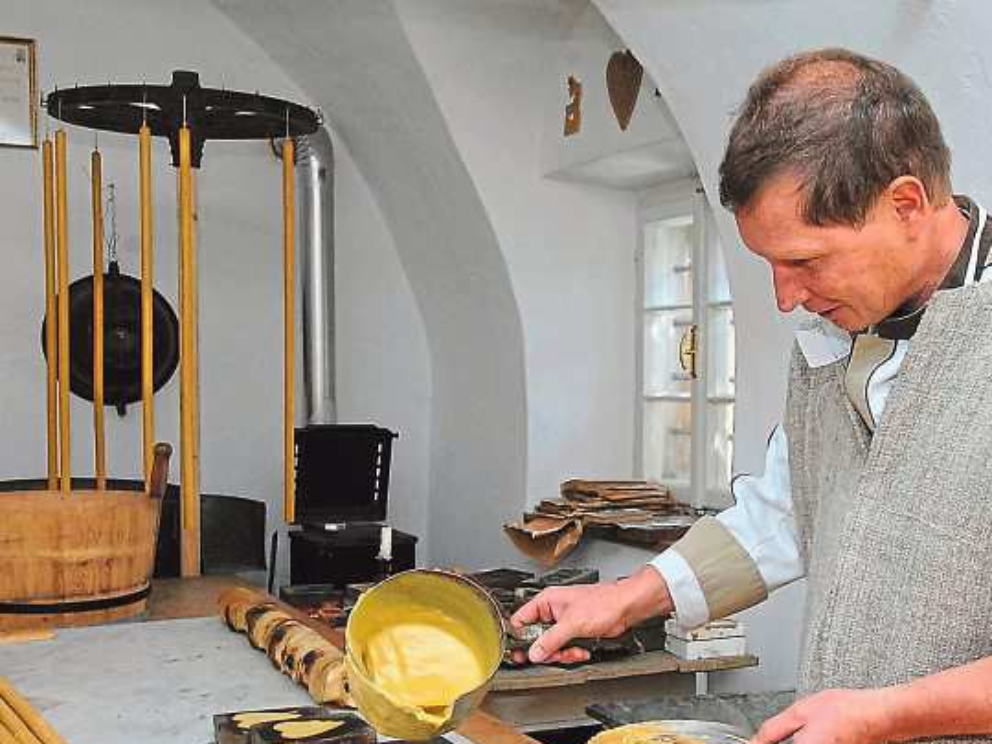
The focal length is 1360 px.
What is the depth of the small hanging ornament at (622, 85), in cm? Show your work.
Endpoints: (624, 49), (624, 131)
Physical span ≈ 28.1 cm
Span in the image = 131 − 49 = 82 px
Distance from the camera = focal length × physical span / span in the image = 1360 × 28.1 / 82 = 466.0 cm
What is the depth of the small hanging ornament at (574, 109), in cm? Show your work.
Endpoints: (574, 76), (570, 136)
Physical span ≈ 22.4 cm
Span in the image = √((574 − 570)² + (136 − 76)²) = 60 px
Distance from the camera = focal length × physical span / span in the image = 1360 × 22.4 / 60 = 507.7 cm
